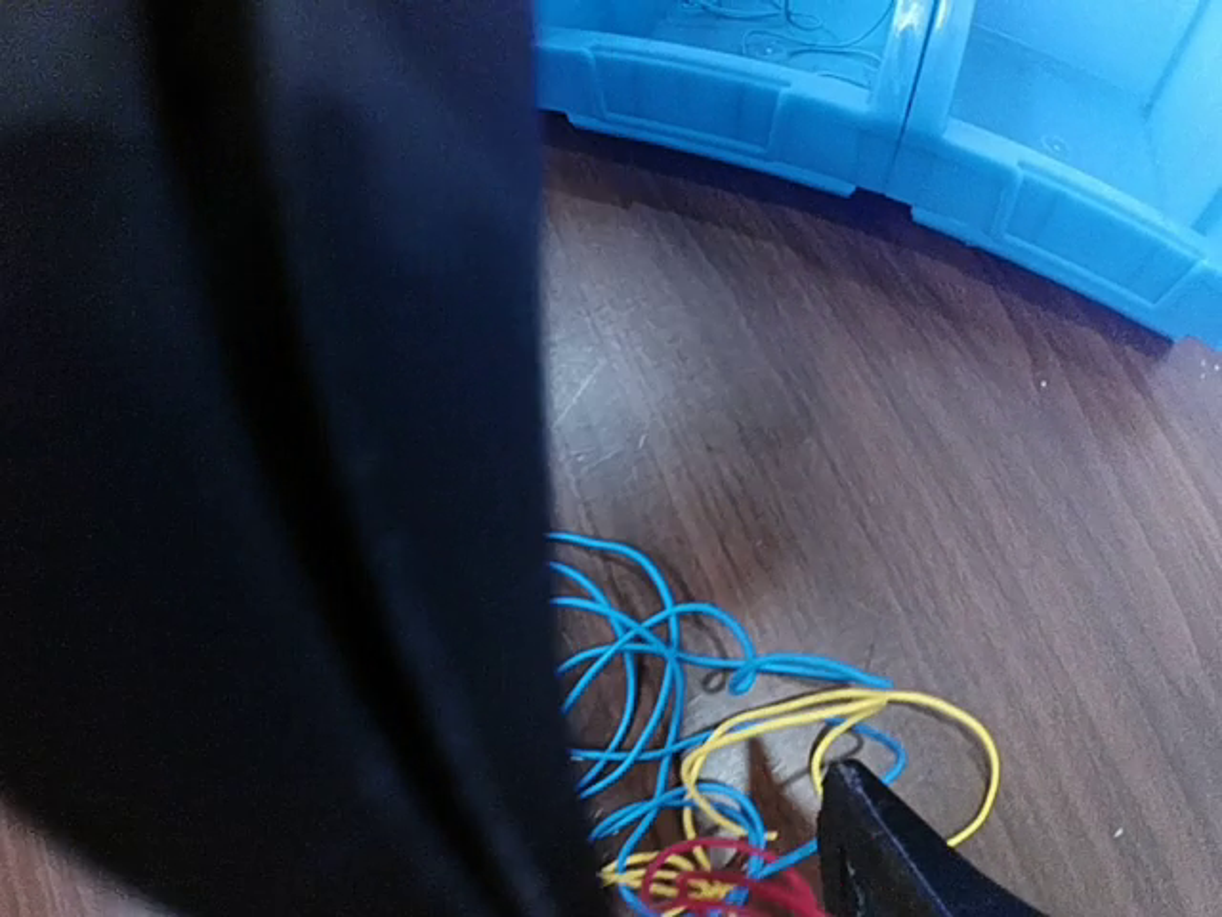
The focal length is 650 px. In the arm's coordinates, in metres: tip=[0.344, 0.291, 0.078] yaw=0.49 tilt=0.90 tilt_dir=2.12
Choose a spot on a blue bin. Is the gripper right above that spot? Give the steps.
Blue bin: at (1045, 132)
Where the gripper would land: (648, 788)
Error right in the picture ≈ 0.206 m
Error up in the picture ≈ 0.257 m
Picture right, in the arm's axes = (cos(yaw), sin(yaw)) = (cos(0.49), sin(0.49)) = (0.882, 0.471)
Picture up, in the arm's axes = (-sin(yaw), cos(yaw)) = (-0.471, 0.882)
Move = error right × picture right + error up × picture up = 0.206 × (0.882, 0.471) + 0.257 × (-0.471, 0.882) = (0.061, 0.324) m
New position = tip + move = (0.344, 0.291) + (0.061, 0.324) = (0.405, 0.615) m
Distance to move = √(0.061² + 0.324²) = 0.330 m
Lined up (within 0.02 m)? 0.330 ≥ 0.02, so no
